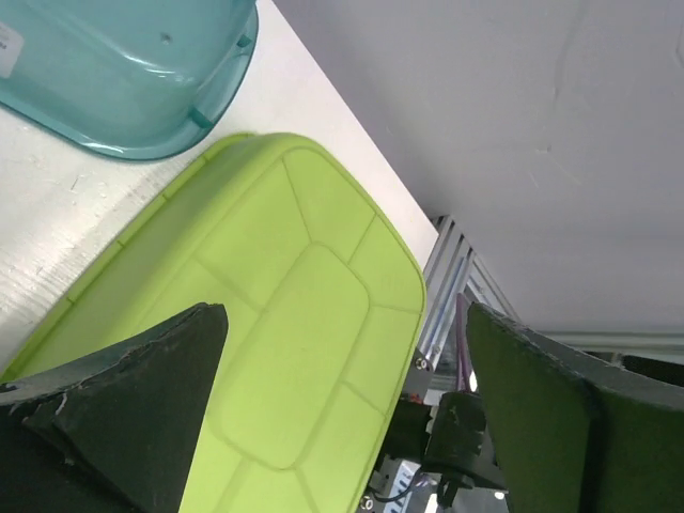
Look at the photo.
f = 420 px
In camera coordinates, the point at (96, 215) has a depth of 29.6cm.
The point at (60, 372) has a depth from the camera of 8.5cm.
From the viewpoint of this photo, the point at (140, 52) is 25.1cm away.
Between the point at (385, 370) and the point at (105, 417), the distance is 31.0cm.
